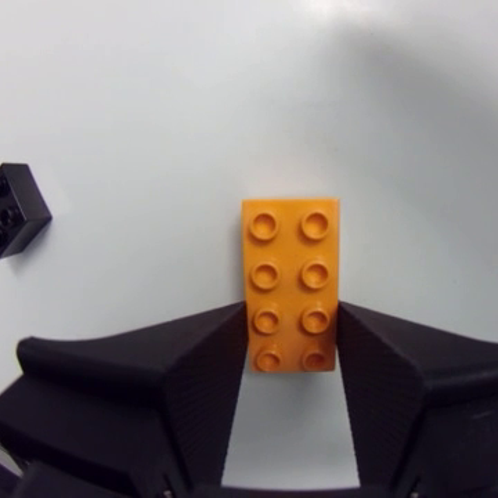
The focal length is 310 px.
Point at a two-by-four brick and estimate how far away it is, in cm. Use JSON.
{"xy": [292, 282], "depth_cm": 10.2}
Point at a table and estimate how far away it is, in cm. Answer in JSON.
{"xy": [275, 83], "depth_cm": 11.3}
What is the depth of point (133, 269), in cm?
11.8
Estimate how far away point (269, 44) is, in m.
0.110
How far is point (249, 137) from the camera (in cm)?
11.5
